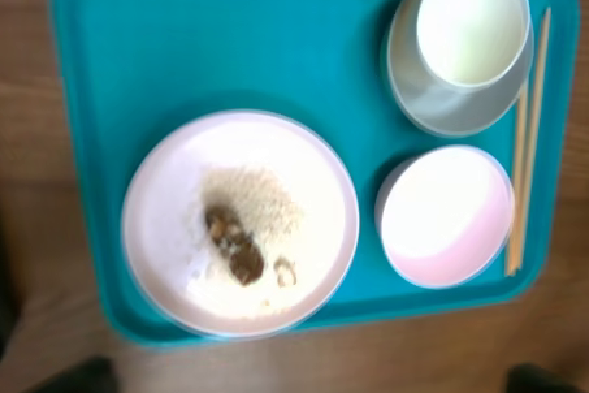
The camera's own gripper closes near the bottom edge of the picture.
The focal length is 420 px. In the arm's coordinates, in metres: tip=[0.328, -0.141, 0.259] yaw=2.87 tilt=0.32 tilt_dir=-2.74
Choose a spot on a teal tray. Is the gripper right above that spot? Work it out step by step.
Teal tray: at (174, 57)
Spot straight below the gripper: (230, 189)
Offset right in the picture ≈ -0.037 m
Offset up in the picture ≈ 0.099 m
Picture right, in the arm's axes = (cos(yaw), sin(yaw)) = (cos(2.87), sin(2.87)) = (-0.963, 0.268)
Picture up, in the arm's axes = (-sin(yaw), cos(yaw)) = (-0.268, -0.963)
Move = offset right × picture right + offset up × picture up = -0.037 × (-0.963, 0.268) + 0.099 × (-0.268, -0.963) = (0.009, -0.105) m
Goal = tip + move = (0.328, -0.141) + (0.009, -0.105) = (0.337, -0.246) m
Length of the move = √(0.009² + (-0.105)²) = 0.105 m
Lined up (within 0.02 m)? 0.105 ≥ 0.02, so no
